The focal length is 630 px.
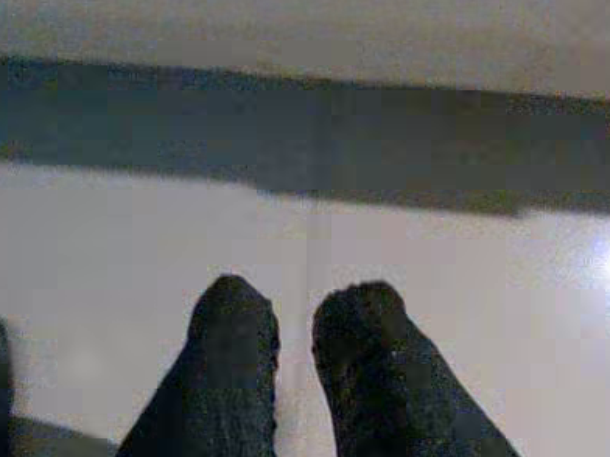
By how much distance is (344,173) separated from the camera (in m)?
0.654

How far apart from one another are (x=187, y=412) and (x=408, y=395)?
25 millimetres

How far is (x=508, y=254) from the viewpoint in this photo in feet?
2.134

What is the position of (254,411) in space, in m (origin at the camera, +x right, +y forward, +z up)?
(-0.006, 0.067, -0.020)

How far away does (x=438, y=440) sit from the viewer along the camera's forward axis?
0.216 feet

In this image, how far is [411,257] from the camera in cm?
64.7

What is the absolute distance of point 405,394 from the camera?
7.1cm

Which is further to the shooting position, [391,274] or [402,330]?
[391,274]

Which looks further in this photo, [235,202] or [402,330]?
[235,202]

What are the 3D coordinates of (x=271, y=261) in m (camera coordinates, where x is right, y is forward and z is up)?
(-0.035, 0.645, -0.034)

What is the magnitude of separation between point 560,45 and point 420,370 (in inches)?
20.71

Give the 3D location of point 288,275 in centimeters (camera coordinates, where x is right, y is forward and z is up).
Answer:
(-1.8, 64.3, -4.8)

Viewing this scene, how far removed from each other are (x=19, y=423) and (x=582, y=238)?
0.607m

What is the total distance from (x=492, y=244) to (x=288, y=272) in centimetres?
20.7

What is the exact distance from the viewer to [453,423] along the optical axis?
6.8cm

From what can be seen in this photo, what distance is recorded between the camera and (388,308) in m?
0.093

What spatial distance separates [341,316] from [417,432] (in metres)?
0.031

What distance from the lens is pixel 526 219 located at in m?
0.655

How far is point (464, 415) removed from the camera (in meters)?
0.070

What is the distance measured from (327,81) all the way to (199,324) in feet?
1.982
